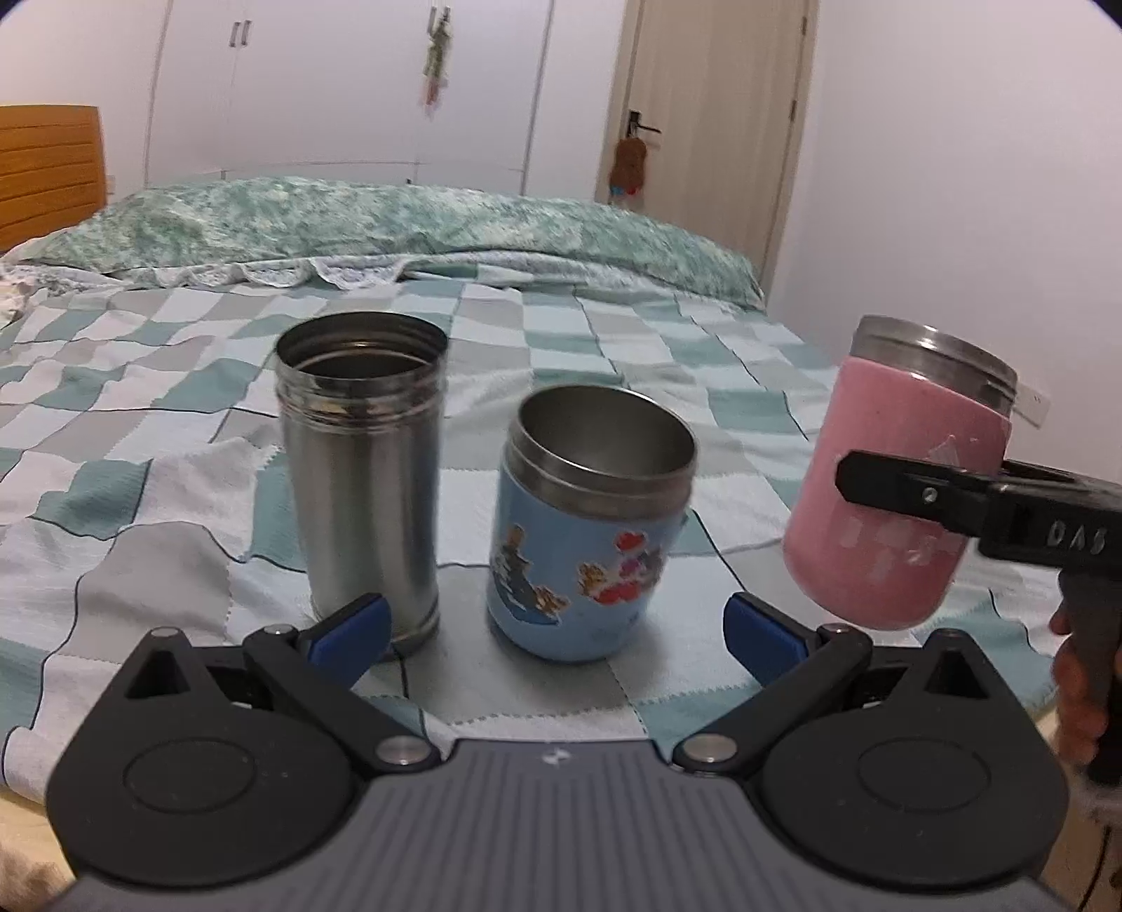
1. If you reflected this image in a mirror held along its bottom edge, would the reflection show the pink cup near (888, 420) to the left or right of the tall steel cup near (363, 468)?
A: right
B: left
A
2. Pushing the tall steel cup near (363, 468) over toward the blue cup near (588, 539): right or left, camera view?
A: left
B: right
B
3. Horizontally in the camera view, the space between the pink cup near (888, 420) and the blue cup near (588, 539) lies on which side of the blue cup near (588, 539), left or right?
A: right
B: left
A
